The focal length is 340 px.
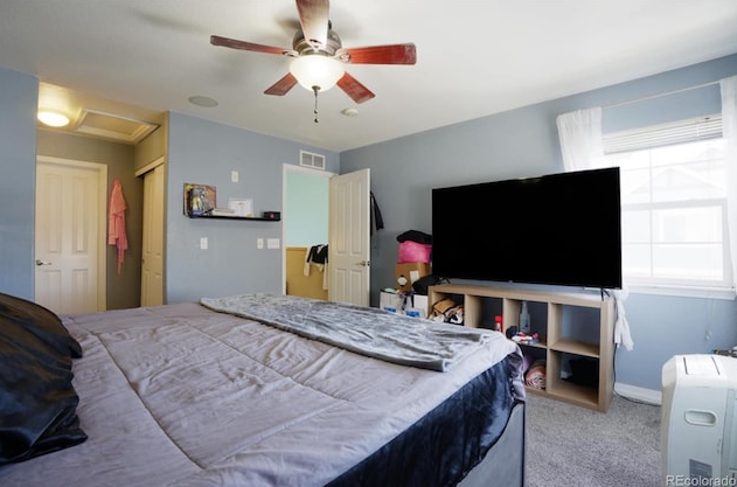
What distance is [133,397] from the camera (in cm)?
85

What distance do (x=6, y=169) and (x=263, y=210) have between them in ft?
6.77

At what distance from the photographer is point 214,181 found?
3553mm

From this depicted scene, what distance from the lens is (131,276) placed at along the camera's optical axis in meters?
4.27

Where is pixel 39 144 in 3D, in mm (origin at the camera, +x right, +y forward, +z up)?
(-3704, 3766, 1117)

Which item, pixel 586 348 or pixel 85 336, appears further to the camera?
pixel 586 348

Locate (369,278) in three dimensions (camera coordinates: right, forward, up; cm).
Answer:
(1, 421, -44)

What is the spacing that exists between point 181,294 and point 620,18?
13.2ft

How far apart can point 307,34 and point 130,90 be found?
2043mm

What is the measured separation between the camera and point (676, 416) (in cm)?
134

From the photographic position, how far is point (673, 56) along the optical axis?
2305 millimetres

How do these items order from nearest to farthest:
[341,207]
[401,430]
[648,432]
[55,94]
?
[401,430] < [648,432] < [55,94] < [341,207]

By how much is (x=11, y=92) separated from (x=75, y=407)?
3134 mm

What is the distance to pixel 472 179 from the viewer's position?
3.46m

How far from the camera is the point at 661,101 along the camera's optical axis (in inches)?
97.7

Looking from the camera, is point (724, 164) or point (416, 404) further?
point (724, 164)

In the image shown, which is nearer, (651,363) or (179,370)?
(179,370)

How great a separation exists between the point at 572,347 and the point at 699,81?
2084mm

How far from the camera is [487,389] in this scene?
1192mm

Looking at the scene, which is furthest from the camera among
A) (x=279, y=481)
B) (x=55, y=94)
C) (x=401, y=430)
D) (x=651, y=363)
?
(x=55, y=94)

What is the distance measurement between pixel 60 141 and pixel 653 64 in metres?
5.82

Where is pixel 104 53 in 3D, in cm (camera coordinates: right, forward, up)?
(-180, 228, 130)

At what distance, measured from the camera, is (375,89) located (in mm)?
2805
